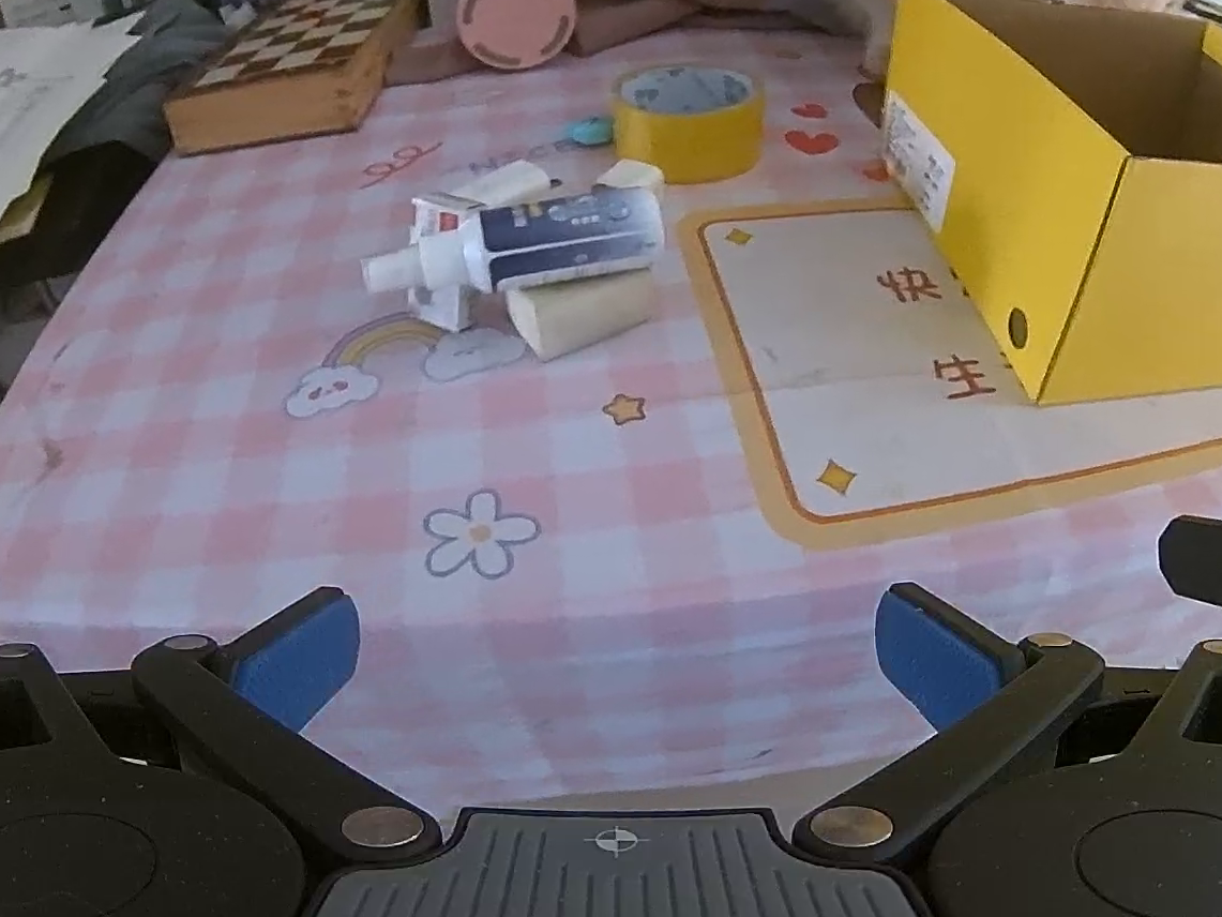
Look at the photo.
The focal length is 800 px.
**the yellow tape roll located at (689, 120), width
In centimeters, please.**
8.4

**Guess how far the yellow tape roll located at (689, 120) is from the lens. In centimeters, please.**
40.5

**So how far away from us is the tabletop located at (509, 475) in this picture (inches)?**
11.3

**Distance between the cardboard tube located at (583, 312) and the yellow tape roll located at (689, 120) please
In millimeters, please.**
149

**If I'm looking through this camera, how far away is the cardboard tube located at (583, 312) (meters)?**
0.322

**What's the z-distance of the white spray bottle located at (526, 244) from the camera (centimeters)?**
29.9

